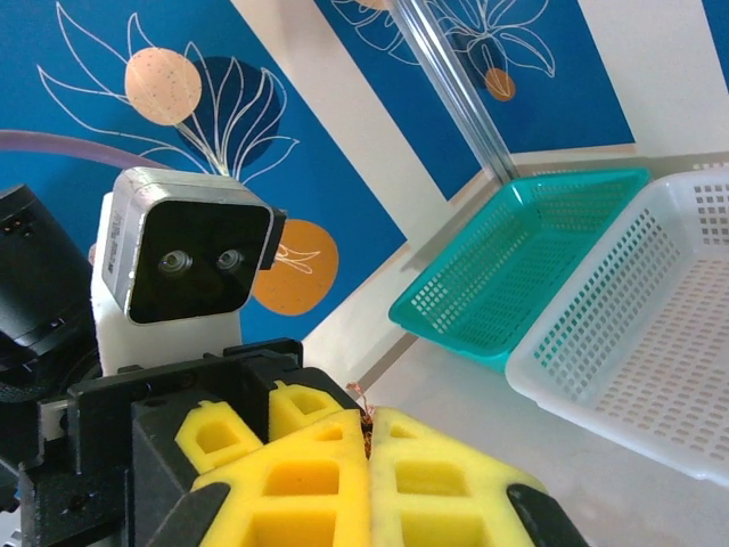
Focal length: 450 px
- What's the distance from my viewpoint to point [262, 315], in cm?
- Depth: 74.1 cm.
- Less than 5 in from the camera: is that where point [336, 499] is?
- Yes
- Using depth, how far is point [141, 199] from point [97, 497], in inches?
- About 3.5 in, straight-line.
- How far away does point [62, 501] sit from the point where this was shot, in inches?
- Somewhere near 4.9 in.
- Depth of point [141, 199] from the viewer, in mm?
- 119 mm from the camera.
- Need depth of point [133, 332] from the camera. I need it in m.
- 0.143 m.
